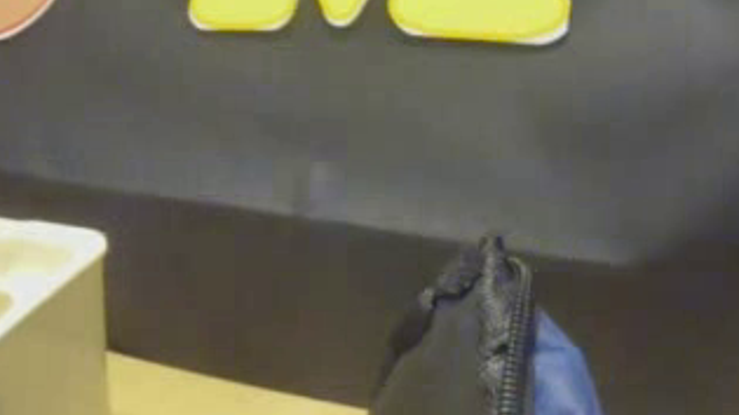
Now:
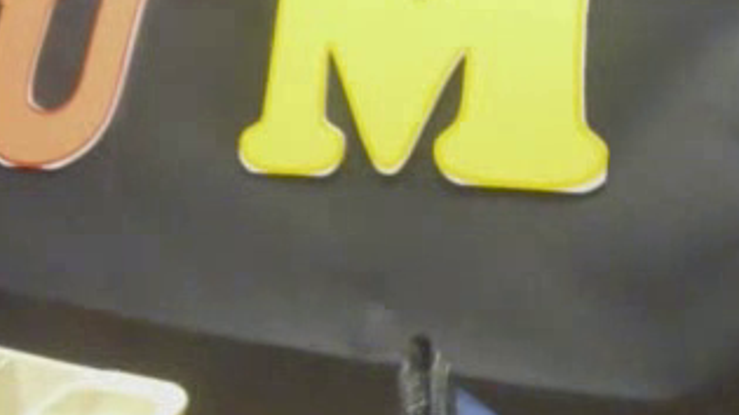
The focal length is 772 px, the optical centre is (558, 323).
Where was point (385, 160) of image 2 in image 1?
[338, 12]
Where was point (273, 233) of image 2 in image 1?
[217, 89]
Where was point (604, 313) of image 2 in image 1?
[556, 172]
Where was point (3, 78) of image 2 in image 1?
out of view
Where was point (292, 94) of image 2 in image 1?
out of view
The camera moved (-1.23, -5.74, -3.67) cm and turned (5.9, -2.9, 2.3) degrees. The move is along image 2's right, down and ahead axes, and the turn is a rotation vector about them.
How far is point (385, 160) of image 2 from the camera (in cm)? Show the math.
Match in image 1: (338, 12)
Lens distortion: too large to triangulate
Depth ≈ 63.9 cm
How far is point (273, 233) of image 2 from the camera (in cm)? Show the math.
Match in image 1: (217, 89)
Lens distortion: too large to triangulate
Depth ≈ 66.6 cm
